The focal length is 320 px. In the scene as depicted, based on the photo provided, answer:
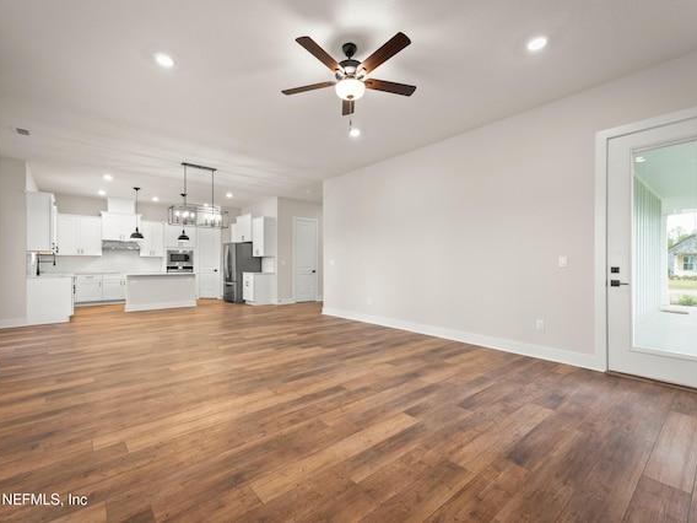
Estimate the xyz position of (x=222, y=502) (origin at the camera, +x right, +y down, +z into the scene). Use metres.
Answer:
(-0.58, 1.11, 1.48)

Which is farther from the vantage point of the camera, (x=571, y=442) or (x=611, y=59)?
(x=611, y=59)

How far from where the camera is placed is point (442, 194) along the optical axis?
4.83 metres

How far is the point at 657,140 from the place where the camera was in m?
3.04

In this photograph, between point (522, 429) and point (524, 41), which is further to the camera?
point (524, 41)

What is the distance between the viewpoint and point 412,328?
17.1 ft

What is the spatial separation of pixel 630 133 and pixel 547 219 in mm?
1049

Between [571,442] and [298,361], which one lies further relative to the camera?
[298,361]

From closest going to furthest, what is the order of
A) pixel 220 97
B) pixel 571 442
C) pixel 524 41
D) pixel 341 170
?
pixel 571 442, pixel 524 41, pixel 220 97, pixel 341 170

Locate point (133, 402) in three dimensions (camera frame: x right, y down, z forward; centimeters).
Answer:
(-171, 112, 255)

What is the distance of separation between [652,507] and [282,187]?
7.45 meters

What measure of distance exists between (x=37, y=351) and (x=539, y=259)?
6.20 m

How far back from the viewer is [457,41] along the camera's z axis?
8.73 feet

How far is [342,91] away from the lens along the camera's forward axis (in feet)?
8.75

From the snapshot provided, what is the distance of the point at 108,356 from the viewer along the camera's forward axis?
3.78 m

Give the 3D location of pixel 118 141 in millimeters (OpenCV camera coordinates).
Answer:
(-3419, -1776, 4770)

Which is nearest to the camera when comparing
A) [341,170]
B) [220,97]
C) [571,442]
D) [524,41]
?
[571,442]

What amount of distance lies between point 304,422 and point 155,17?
10.3 feet

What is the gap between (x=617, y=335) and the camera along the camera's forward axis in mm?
3228

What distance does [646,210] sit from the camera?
315 cm

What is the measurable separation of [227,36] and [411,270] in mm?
3878

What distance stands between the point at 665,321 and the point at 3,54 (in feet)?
21.1

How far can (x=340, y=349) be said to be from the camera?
412cm
